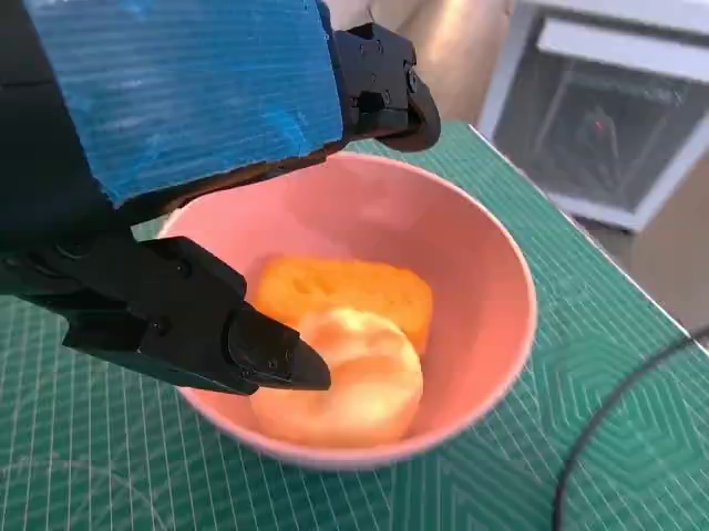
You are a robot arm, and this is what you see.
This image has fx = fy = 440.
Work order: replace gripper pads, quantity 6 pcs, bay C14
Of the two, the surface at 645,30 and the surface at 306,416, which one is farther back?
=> surface at 645,30
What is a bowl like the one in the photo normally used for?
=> It is normally used for holding or serving food.
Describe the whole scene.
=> A black gripper with a blue covering reaches over a pink bowl that holds an orange block-like item and a pale, rounded item. The bowl sits on a green surface marked with white grid lines. A dark cable lies to the right, and a white-framed object stands in the background.
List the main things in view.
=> Gripper, bowl, two items inside it, gridded mat, cable, white-framed object
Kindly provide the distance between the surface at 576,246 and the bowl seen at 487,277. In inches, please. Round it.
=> 7
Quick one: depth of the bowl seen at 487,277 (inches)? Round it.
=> 10
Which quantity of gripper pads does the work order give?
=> 6 pcs
